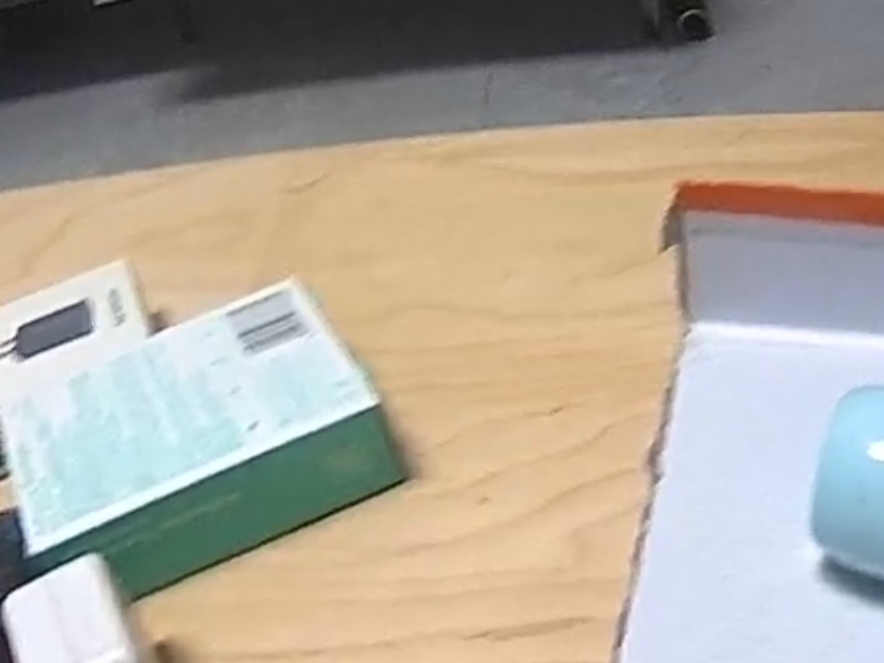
Someone directly behind the camera, looking where it looks, wants to face the green box near (239, 426). Should they turn right or left?
Options: left | right
left
To set a sponge in the opposite half of the image from the white box near (89, 317), should the robot put it in the left or right half?
Options: left | right
right
